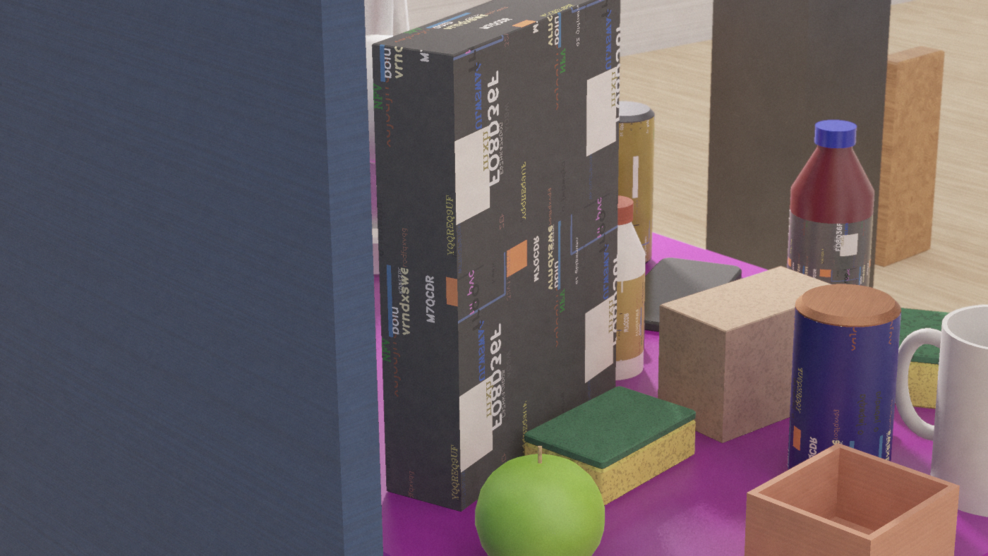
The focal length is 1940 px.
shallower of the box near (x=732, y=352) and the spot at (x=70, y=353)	spot at (x=70, y=353)
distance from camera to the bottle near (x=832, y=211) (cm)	143
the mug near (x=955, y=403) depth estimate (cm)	120
